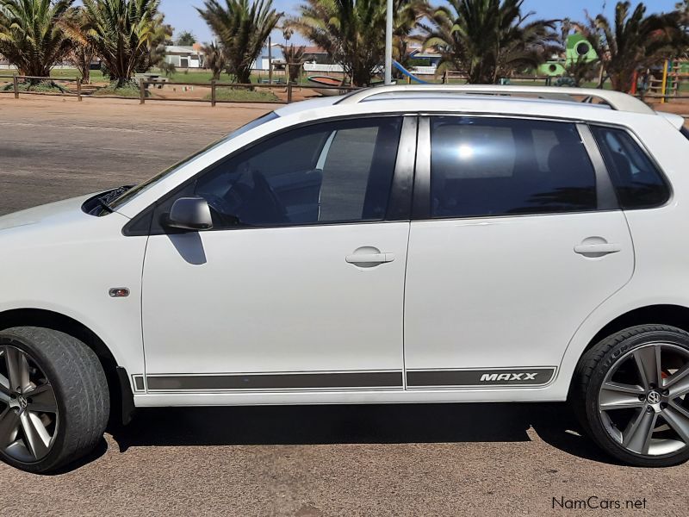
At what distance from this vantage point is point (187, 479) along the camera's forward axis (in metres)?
3.59

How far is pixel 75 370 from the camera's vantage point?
348cm

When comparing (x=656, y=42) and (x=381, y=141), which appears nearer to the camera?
(x=381, y=141)

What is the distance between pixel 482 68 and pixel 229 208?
33501 millimetres

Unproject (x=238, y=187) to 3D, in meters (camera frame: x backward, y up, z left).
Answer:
(-3.67, 0.34, 0.50)

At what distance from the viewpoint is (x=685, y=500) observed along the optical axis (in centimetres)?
345

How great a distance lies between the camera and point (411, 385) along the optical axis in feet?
11.9

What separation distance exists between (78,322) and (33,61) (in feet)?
128

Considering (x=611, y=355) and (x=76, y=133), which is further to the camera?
(x=76, y=133)

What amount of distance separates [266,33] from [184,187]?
37.4 metres

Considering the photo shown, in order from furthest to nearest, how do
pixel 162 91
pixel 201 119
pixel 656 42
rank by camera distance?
pixel 162 91
pixel 656 42
pixel 201 119

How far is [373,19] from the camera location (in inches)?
1364

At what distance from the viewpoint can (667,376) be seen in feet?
12.0

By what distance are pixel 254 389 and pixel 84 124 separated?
67.3 ft

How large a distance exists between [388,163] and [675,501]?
1982 mm

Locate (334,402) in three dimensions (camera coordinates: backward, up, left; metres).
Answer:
(-3.64, -0.68, 0.05)

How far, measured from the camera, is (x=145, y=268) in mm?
3449

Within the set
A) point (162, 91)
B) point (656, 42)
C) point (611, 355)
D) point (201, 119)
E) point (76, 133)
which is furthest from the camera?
point (162, 91)

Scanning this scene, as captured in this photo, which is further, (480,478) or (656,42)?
(656,42)

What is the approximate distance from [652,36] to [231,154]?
3045 cm

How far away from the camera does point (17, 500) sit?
3.39m

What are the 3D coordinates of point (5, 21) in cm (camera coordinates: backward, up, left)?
(-3844, 1174, 1684)

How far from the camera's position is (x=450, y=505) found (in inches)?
133
